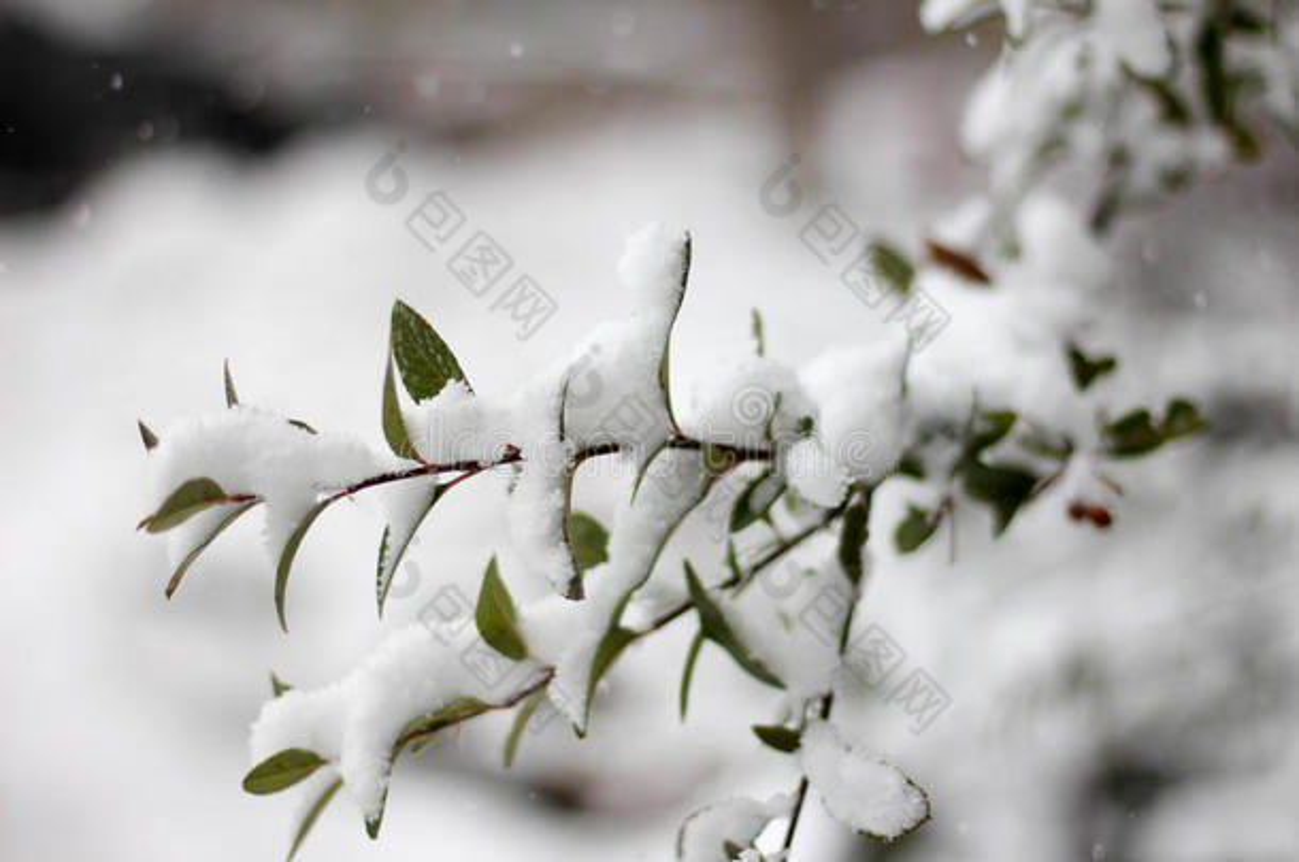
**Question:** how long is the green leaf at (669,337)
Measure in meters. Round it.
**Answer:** 0.04 metres

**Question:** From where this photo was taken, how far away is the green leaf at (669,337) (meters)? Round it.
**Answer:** 0.37 metres

